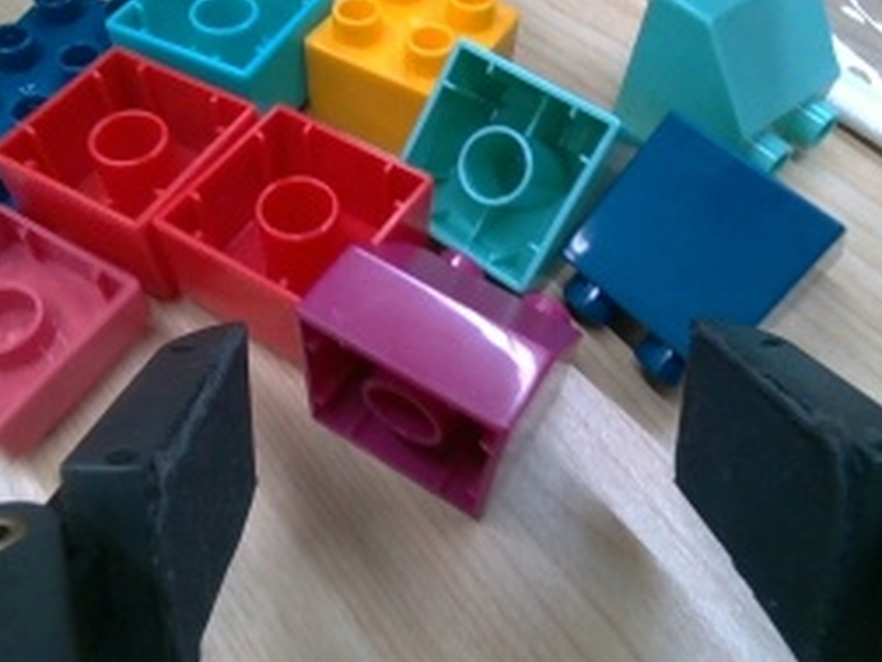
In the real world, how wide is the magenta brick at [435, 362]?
3.2 cm
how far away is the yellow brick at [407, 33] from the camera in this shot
14.0 cm
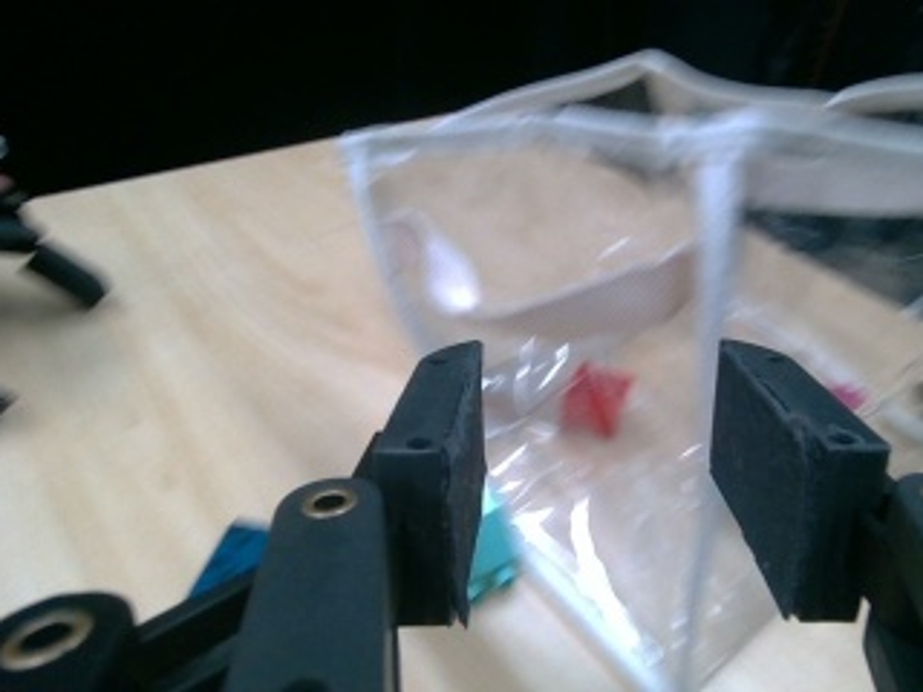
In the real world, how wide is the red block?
3.4 cm
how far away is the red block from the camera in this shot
33.9 cm
